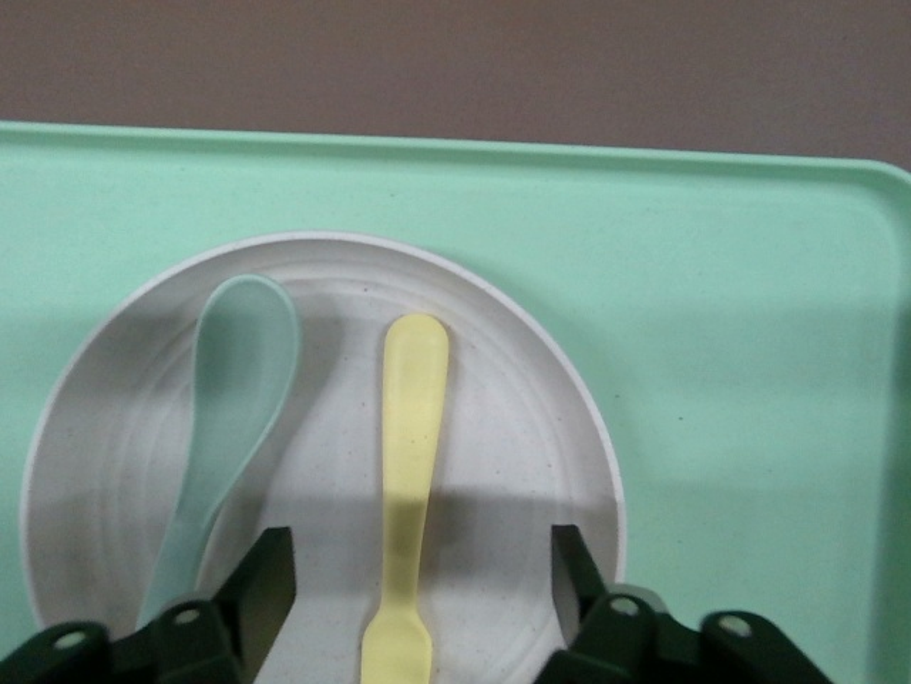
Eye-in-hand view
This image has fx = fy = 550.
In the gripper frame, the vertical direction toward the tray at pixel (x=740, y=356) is up.
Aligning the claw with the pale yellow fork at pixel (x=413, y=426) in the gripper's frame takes 0.5 cm to the left and 2.7 cm up.
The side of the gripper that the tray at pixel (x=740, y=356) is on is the right.
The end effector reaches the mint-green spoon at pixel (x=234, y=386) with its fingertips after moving 6.7 cm to the left, 4.2 cm up and 3.2 cm forward.
